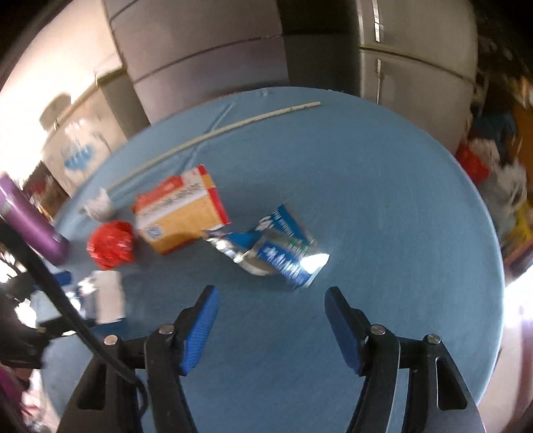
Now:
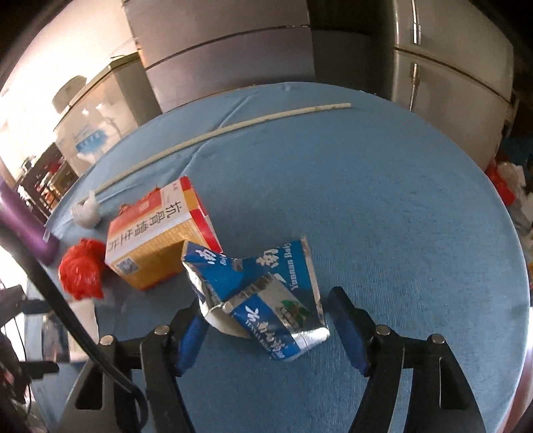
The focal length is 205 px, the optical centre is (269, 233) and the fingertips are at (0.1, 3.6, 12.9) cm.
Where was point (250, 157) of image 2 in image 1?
[242, 150]
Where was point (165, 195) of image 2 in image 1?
[185, 178]
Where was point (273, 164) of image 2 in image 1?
[262, 154]
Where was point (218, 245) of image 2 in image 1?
[226, 217]
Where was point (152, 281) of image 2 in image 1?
[173, 247]
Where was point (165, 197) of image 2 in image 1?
[185, 179]
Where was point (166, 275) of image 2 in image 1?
[185, 241]
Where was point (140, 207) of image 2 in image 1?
[164, 188]
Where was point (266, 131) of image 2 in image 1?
[251, 130]
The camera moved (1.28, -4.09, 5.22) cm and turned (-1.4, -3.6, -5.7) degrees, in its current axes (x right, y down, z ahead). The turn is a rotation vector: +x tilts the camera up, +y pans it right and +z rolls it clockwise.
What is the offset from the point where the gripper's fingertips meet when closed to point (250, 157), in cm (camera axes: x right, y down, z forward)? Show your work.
Match in image 1: (242, 150)
Lens distortion: too large to triangulate
Depth by eye ≈ 22.4 cm
Right of the camera ≈ -2.2 cm
Down from the camera ≈ -8.8 cm
From the fingertips = (right, down, depth) - fingertips = (-2.2, -8.8, 22.4) - (0.1, 3.6, 12.9) = (-2.3, -12.4, 9.5) cm
Would closing now pinch that exact spot? no
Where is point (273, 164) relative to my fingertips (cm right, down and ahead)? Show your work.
Match in image 1: (262, 154)
Lens distortion: too large to triangulate
Depth by eye ≈ 20.9 cm
Right of the camera ≈ 0.5 cm
Down from the camera ≈ -7.3 cm
From the fingertips = (right, down, depth) - fingertips = (0.5, -7.3, 20.9) - (0.1, 3.6, 12.9) = (0.4, -10.9, 8.0) cm
Would closing now pinch that exact spot? no
